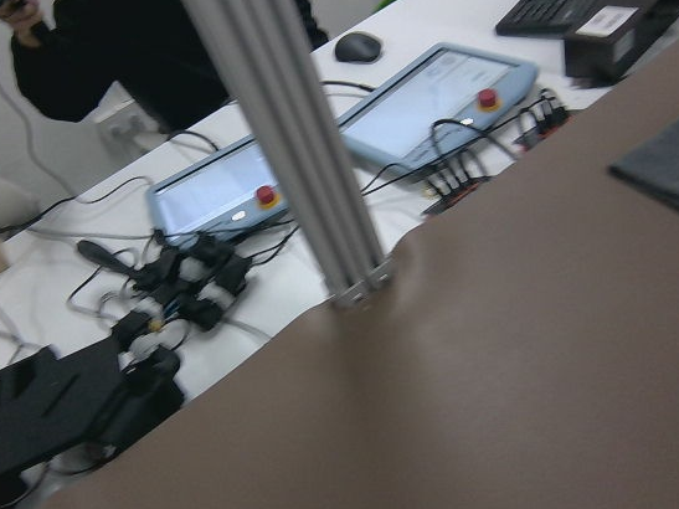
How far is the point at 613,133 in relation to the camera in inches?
23.64

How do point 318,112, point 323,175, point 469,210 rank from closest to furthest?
point 318,112, point 323,175, point 469,210

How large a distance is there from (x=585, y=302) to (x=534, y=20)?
601 millimetres

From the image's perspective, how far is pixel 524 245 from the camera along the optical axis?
1.769ft

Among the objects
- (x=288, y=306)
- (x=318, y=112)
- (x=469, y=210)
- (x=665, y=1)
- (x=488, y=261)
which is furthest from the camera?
(x=665, y=1)

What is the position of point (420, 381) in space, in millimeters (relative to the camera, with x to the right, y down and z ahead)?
(66, 105, 477)

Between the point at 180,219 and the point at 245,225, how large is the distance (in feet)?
0.45

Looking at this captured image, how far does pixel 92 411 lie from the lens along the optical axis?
0.53 metres

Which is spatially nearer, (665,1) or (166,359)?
(166,359)

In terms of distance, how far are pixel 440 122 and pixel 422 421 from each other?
46.6 cm

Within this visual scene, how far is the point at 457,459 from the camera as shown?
0.43m

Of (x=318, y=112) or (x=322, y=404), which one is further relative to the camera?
(x=322, y=404)

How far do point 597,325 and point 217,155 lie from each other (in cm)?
66.6

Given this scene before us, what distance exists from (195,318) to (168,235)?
8.05 inches

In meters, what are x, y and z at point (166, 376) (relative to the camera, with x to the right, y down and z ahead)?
(-0.166, 0.118, 0.550)

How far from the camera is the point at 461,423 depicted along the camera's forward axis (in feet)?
1.45

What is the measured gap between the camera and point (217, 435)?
50.3cm

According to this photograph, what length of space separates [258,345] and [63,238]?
49.4 cm

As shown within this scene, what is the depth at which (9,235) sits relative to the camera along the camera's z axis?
39.59 inches

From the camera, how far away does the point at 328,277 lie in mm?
522

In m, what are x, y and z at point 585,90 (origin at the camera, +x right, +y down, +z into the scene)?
(0.324, -0.217, 0.774)

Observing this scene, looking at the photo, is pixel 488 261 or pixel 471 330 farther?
pixel 488 261

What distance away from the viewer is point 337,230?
19.48 inches
